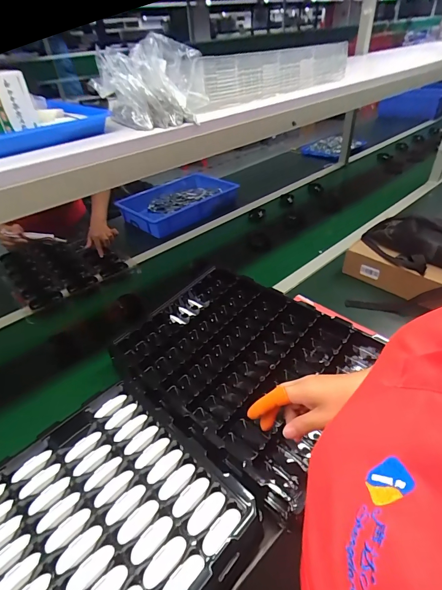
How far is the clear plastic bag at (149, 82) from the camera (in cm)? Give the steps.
Edge pixels: (89, 82), (204, 82)
Actual span ≈ 18.6 cm
Span in the image = 204 − 89 = 115 px
Focal length ≈ 330 px
Depth = focal length × actual span ÷ span in the image = 330 × 18.6 ÷ 115 = 53.4 cm
